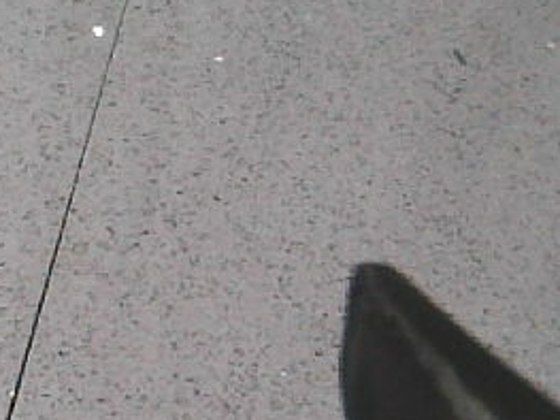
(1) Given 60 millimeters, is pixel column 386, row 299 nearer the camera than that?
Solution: Nope
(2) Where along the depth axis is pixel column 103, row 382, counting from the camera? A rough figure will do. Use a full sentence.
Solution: In this image, the depth of pixel column 103, row 382 is roughly 387 millimeters.
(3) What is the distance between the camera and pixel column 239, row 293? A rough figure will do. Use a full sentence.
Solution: From the lens, pixel column 239, row 293 is about 425 millimeters away.
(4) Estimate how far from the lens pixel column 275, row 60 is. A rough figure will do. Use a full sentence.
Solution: Pixel column 275, row 60 sits 504 millimeters from the camera.
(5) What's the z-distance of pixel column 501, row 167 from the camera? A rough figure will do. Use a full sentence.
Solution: From where the picture was taken, pixel column 501, row 167 is about 502 millimeters away.
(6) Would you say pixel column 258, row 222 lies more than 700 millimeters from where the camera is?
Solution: Nope
